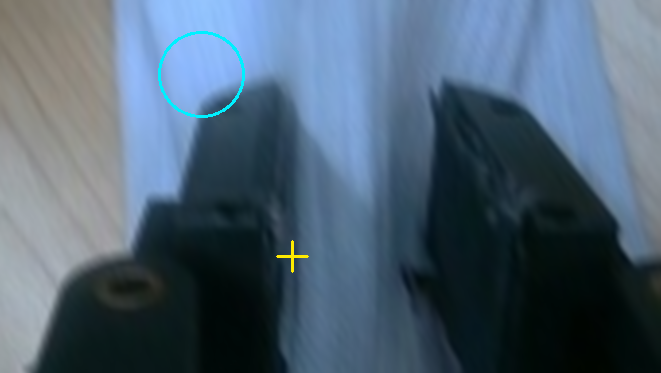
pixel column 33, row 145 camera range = 131 millimetres
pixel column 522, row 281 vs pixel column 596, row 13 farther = pixel column 596, row 13
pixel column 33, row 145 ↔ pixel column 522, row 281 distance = 86 millimetres
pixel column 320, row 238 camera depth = 91 millimetres
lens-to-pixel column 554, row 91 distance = 106 millimetres
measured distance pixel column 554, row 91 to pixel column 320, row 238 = 37 millimetres
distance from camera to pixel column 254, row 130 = 88 millimetres
